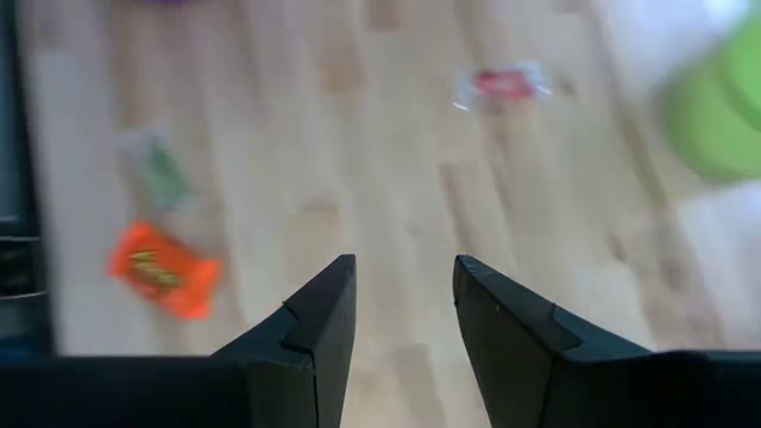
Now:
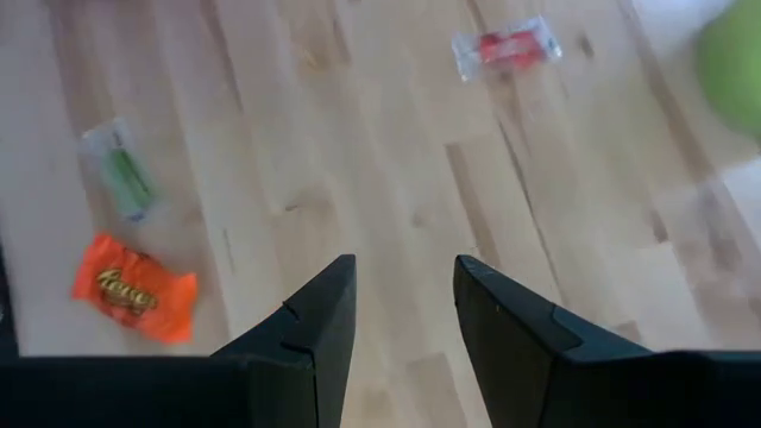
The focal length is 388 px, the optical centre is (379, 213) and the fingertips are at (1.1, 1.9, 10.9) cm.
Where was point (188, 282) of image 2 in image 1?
[209, 267]
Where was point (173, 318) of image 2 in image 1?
[194, 297]
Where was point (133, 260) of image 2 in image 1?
[162, 245]
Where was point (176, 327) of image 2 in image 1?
[196, 305]
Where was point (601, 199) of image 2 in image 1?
[570, 222]
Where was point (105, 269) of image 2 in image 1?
[136, 251]
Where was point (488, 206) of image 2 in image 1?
[472, 222]
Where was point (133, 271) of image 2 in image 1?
[162, 254]
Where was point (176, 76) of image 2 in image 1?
[210, 88]
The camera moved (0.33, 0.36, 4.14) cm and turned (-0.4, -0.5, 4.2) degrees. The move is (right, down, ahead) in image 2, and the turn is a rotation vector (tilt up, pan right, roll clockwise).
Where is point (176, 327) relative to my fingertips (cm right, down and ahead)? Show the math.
Match in image 1: (196, 305)
Lens distortion: small
Corrected for the turn = (196, 305) rotated by (0.4, 0.5, -4.2) degrees = (208, 315)
Disparity in x = 208 - 176 = 32 px
Pixels from centre = 208 - 379 = -171 px
Depth = (focal length · move right - pixels from centre · move ahead) / disparity = (388 · 0.33 - (-171) · 4.14) / 32 = (128.04 - (-707.94)) / 32 = 835.98 / 32 = 26.1 cm
Right of the camera ≈ -13.8 cm
Down from the camera ≈ 7.8 cm
From the fingertips = (right, down, depth) - fingertips = (-13.8, 7.8, 26.1) - (1.1, 1.9, 10.9) = (-14.9, 5.9, 15.2) cm
Between the fingers? no
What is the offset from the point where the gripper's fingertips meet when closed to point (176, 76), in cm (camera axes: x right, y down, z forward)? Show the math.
Match in image 1: (210, 88)
Lens distortion: small
Corrected for the turn = (210, 88) rotated by (0.4, 0.5, -4.2) degrees = (205, 98)
Disparity in x = 205 - 176 = 29 px
Pixels from centre = 205 - 379 = -174 px
Depth = (focal length · move right - pixels from centre · move ahead) / disparity = (388 · 0.33 - (-174) · 4.14) / 29 = (128.04 - (-720.36)) / 29 = 848.4 / 29 = 29.3 cm
Right of the camera ≈ -15.6 cm
Down from the camera ≈ -10.4 cm
From the fingertips = (right, down, depth) - fingertips = (-15.6, -10.4, 29.3) - (1.1, 1.9, 10.9) = (-16.7, -12.3, 18.4) cm
Between the fingers? no
